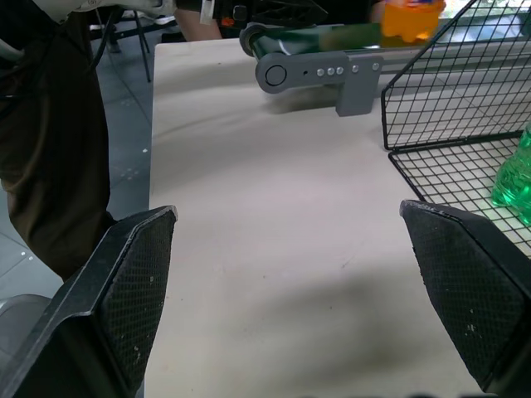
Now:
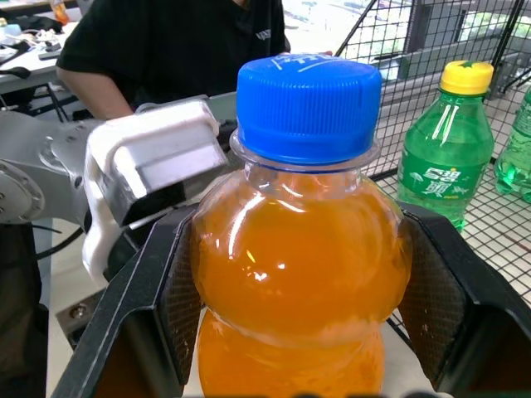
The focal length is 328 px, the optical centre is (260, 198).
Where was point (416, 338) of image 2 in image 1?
on the gripper
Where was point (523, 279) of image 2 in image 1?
out of view
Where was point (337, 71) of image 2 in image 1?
out of view
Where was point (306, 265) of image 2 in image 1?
out of view
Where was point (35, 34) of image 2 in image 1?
out of view
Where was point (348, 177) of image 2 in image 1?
out of view
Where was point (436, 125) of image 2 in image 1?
out of view
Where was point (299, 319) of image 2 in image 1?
out of view
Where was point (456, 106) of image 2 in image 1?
out of view
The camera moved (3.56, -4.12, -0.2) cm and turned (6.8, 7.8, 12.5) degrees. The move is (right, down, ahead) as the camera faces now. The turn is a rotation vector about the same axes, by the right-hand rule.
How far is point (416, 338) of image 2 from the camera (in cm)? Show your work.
In image 1: it moves with the camera, so can't triangulate
Depth by eye ~ 7.7 cm
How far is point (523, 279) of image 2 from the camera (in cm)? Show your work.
In image 1: out of view, so can't triangulate
Depth by eye ~ 26.8 cm
